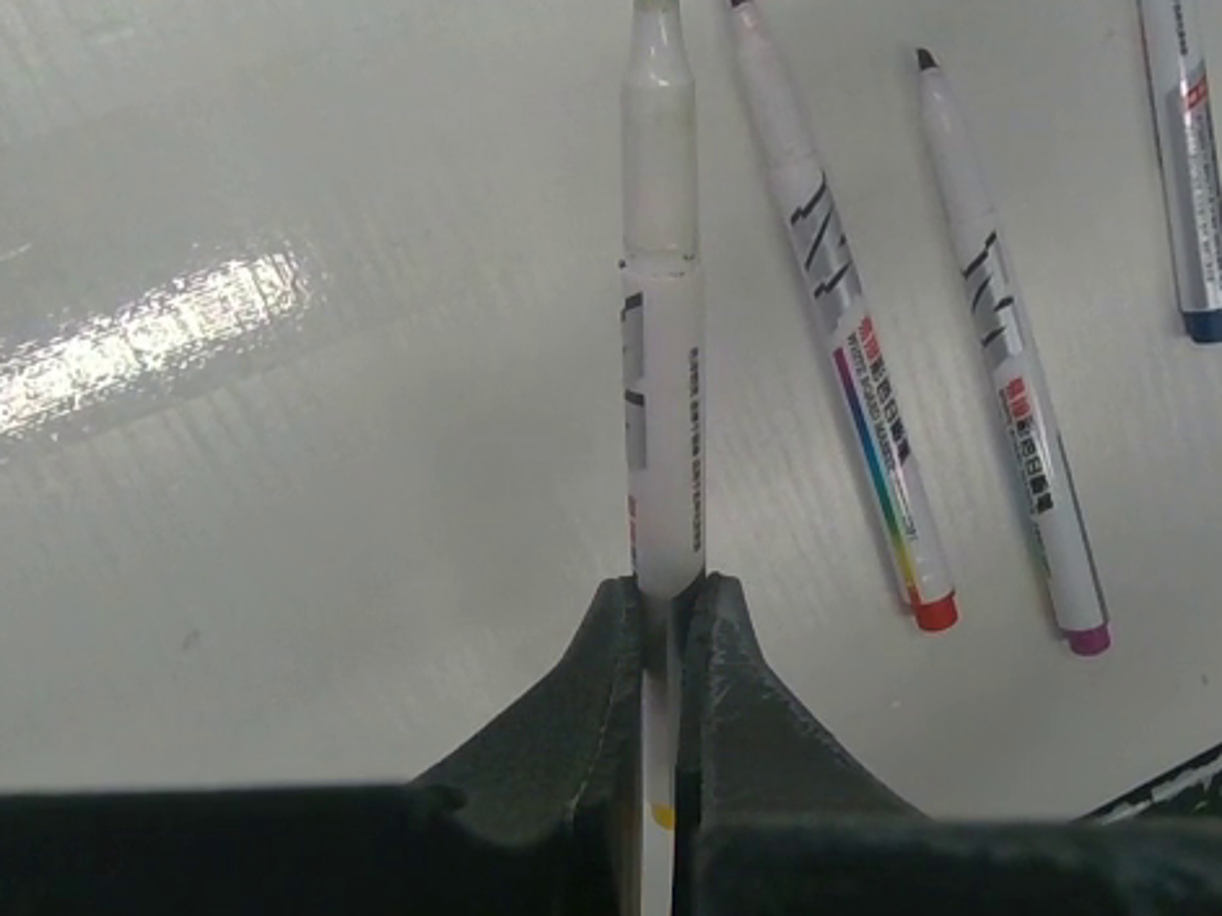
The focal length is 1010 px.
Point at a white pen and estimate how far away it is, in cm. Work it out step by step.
Pixel: (992, 302)
Opposite edges: (927, 51), (1092, 654)
Apparent span = sqrt((1092 - 927)^2 + (654 - 51)^2) = 625 px
Real span ≈ 13.2 cm
Depth = focal length * real span / apparent span = 1010 * 13.2 / 625 = 21.3 cm
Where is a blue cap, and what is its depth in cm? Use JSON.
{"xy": [1212, 328], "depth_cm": 21.3}
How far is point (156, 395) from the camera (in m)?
0.173
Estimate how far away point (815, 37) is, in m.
0.189
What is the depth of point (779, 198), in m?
0.190
